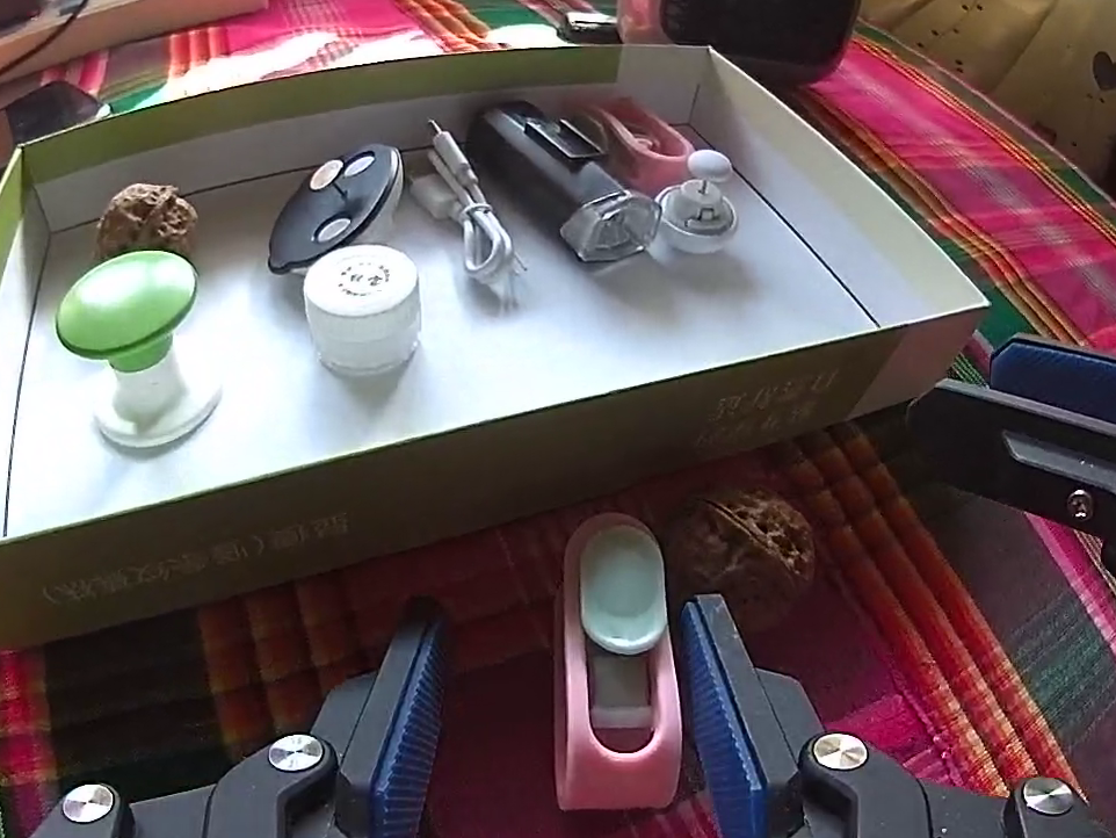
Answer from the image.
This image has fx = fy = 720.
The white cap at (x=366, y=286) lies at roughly 15.3 cm from the camera.
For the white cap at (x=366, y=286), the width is 2.5 cm.
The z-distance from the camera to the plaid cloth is 14.0 cm.
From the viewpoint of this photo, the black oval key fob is 17.3 cm away.
